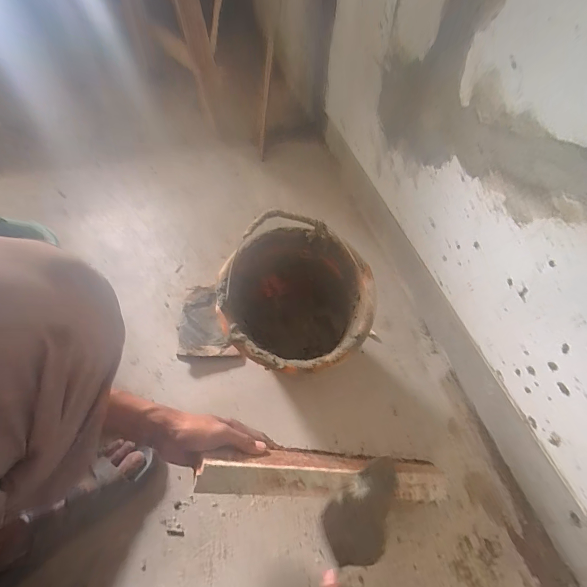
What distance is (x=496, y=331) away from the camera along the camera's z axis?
486 millimetres

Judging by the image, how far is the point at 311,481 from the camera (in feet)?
1.326

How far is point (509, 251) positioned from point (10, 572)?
76.4 cm

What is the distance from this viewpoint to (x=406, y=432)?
21.17 inches

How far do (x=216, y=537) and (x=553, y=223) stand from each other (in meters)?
0.604

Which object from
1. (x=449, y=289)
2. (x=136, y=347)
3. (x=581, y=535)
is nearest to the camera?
(x=581, y=535)

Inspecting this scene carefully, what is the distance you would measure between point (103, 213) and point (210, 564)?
857 mm

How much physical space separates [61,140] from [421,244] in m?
1.116

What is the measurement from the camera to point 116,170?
1043mm

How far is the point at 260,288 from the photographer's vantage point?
640 mm

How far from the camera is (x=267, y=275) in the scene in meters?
0.624

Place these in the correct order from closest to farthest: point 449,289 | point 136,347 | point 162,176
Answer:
point 449,289
point 136,347
point 162,176

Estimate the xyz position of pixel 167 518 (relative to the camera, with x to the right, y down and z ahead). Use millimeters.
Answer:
(-185, 331, 472)

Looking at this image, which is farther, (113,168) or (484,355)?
(113,168)

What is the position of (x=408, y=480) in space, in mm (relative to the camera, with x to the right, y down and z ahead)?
(157, 255, 438)

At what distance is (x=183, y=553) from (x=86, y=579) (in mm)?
120

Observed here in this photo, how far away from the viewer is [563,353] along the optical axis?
389mm

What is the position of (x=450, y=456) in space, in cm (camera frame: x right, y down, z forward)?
(25.7, 26.7, 52.5)

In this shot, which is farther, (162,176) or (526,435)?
(162,176)

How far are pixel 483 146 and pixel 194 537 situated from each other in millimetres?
687

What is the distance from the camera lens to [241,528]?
468 millimetres

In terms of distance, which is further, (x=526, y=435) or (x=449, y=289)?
(x=449, y=289)

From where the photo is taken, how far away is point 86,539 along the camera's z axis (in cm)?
43.8
